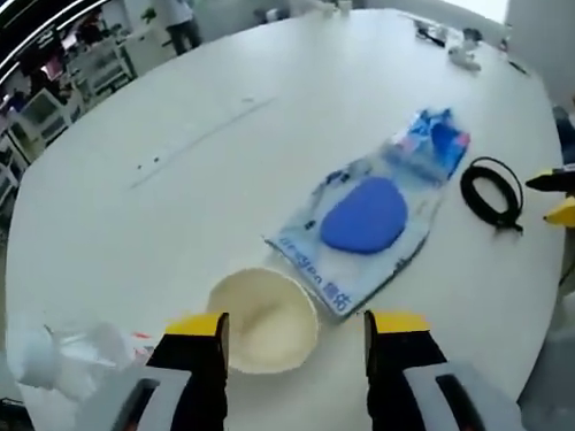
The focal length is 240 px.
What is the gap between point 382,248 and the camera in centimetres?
23.0

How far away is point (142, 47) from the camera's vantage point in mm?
1891

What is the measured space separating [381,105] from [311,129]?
15.2cm

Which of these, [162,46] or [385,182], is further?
[162,46]

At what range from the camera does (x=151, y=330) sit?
210mm

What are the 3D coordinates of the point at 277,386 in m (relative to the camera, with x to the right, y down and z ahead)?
(-0.009, 0.151, 0.176)

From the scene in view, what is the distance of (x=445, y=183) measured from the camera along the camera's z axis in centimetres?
28.0

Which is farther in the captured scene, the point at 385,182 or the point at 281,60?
the point at 281,60

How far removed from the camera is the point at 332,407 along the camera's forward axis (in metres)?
0.160

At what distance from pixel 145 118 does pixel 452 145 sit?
60.6 cm

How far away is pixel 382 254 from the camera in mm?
228

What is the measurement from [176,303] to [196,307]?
0.079ft

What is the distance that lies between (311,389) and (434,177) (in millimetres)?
267

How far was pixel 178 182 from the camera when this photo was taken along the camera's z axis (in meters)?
0.323

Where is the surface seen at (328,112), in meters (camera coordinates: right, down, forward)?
(0.069, -0.174, 0.380)

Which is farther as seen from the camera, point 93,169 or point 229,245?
point 93,169

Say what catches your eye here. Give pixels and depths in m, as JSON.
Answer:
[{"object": "cream bowl", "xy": [262, 320], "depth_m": 0.199}, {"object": "white table", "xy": [184, 191], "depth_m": 0.312}]

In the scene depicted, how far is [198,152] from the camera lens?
354 mm
